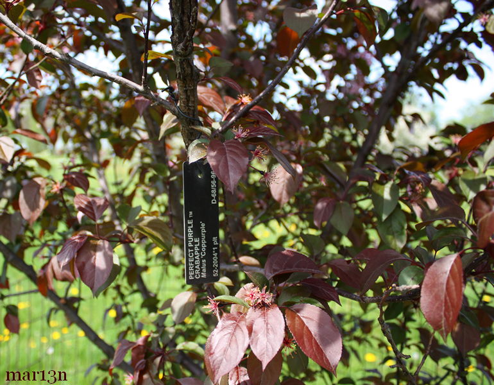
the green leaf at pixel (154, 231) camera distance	52.0 centimetres
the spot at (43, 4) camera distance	61.2 centimetres
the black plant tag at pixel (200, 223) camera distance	48.6 centimetres
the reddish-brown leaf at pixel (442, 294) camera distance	37.0 centimetres
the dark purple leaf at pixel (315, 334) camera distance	40.7 centimetres
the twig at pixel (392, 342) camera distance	43.9 centimetres
